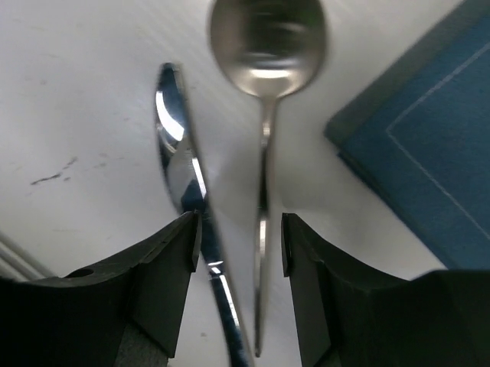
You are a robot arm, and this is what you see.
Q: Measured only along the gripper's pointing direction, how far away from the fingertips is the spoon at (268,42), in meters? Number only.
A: 0.035
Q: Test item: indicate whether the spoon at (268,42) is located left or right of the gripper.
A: right
